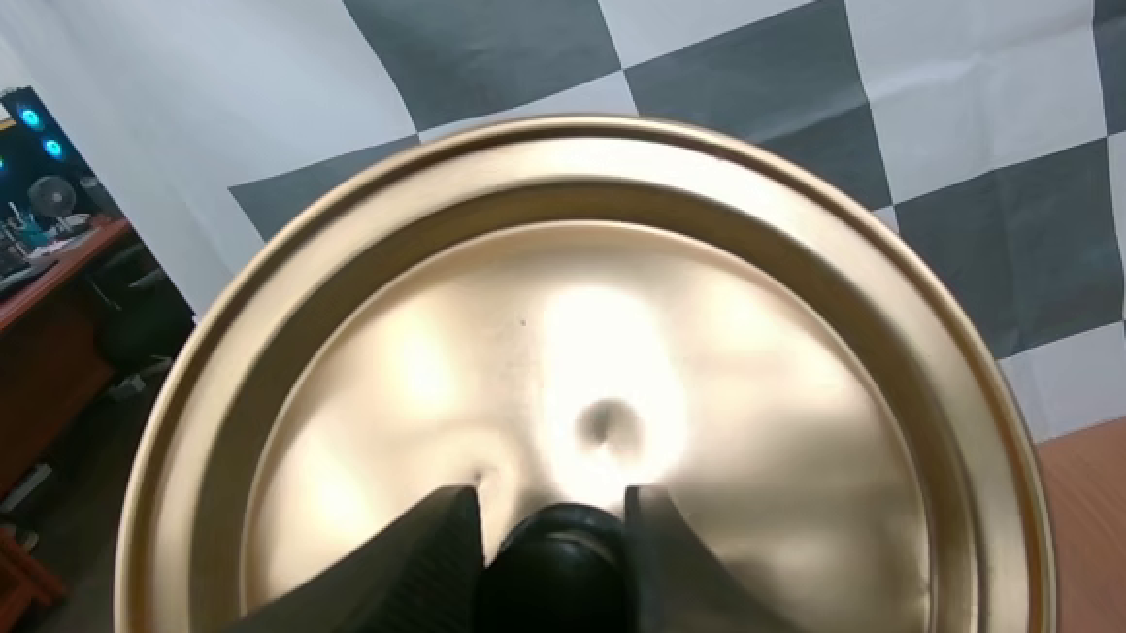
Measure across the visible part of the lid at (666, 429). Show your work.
Actual span ≈ 16.5 cm
Opposite edges: (177, 362), (1037, 480)
Apparent span = sqrt((1037 - 177)^2 + (480 - 362)^2) = 868 px
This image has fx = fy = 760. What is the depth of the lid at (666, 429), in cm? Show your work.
Distance from the camera = focal length * actual span / apparent span = 760 * 16.5 / 868 = 14.4 cm
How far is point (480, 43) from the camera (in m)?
0.507
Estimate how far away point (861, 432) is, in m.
0.147
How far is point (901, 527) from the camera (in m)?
0.144
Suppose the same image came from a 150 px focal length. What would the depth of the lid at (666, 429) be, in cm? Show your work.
Distance from the camera = focal length * actual span / apparent span = 150 * 16.5 / 868 = 2.9 cm
